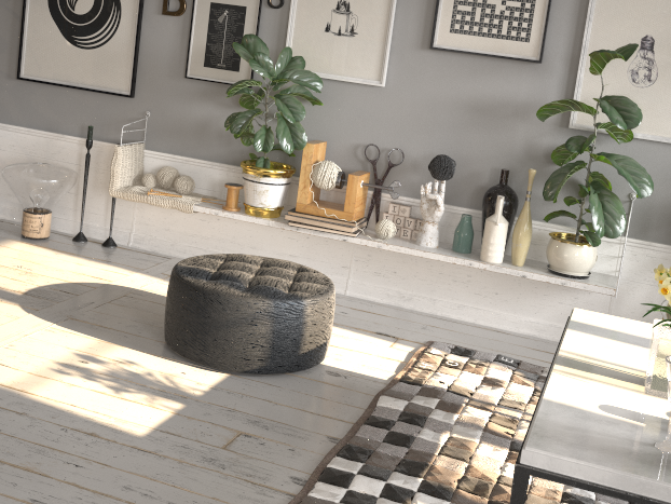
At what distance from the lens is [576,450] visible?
2.36 m

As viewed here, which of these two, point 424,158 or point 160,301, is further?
point 424,158

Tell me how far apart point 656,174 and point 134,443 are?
2.87 m

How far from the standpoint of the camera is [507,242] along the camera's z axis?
4883 mm

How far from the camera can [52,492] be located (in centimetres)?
285

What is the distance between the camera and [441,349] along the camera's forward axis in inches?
179

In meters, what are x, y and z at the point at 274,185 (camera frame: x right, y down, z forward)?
(-0.32, -0.35, 5.04)

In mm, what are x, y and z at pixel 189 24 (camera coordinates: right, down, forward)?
(-836, -1299, 5347)

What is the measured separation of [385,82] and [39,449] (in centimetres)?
276

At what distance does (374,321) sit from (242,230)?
40.5 inches

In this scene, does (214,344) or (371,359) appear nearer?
(214,344)

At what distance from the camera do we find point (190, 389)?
12.2 feet

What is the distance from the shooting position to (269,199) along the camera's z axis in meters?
5.07

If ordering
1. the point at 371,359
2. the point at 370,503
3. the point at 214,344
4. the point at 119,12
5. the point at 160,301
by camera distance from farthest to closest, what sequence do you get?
the point at 119,12
the point at 160,301
the point at 371,359
the point at 214,344
the point at 370,503

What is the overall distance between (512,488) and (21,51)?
4.45 m

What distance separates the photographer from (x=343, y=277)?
5.32 metres

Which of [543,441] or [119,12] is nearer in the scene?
[543,441]

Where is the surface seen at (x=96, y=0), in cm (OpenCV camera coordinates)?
(-141, -148, 548)

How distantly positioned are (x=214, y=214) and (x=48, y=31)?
161 centimetres

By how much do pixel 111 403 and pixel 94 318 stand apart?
0.93m

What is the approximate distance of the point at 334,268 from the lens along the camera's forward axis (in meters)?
5.33

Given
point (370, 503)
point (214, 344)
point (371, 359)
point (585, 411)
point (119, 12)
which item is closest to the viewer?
point (585, 411)

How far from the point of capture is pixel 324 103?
204 inches
